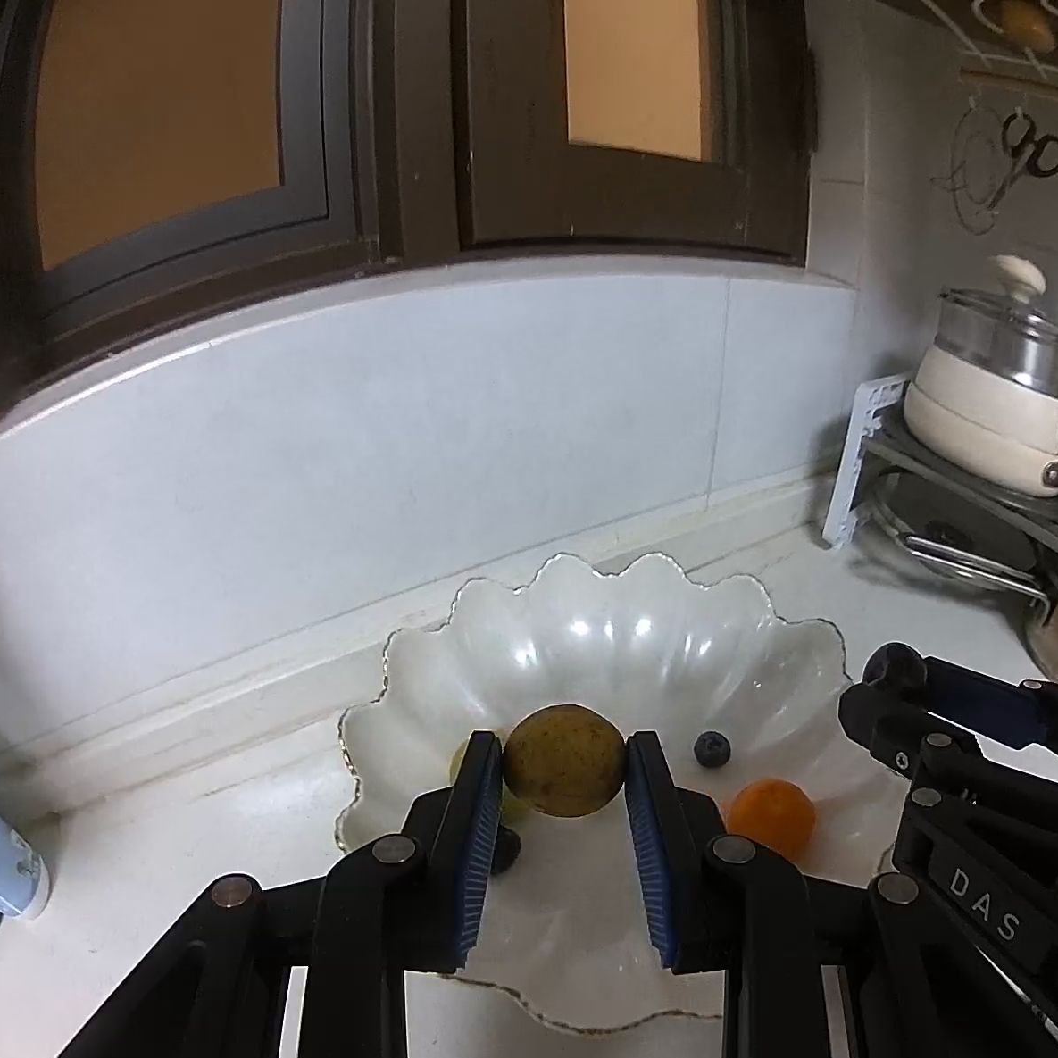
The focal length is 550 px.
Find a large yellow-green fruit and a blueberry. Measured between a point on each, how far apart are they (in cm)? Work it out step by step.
Large yellow-green fruit: pixel (566, 751), depth: about 10.8 cm
Blueberry: pixel (710, 747), depth: about 29.6 cm
Offset in the image plane: about 9.7 cm
Depth offset = 29.6 - 10.8 = 18.8 cm
Distance = sqrt(offset in the image plane^2 + depth offset^2) = sqrt(9.7^2 + 18.8^2) = 21.2 cm
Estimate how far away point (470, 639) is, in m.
0.326
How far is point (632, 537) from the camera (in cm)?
42.1
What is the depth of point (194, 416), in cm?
21.7
